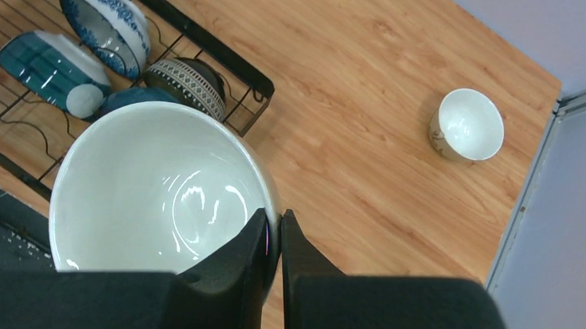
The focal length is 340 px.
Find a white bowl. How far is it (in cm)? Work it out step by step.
Location: (467, 122)
Edge pixels: (430, 122), (503, 125)
Size in pixels = √((503 − 430)² + (125 − 122)²) = 73 px
Actual size ≈ 11.8 cm
Distance from the camera = focal length × actual size / size in pixels = 340 × 11.8 / 73 = 55.0 cm
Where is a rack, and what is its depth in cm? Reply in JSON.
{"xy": [16, 128], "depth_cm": 43.6}
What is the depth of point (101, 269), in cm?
17.4
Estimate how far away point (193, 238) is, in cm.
19.3
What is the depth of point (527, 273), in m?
0.537
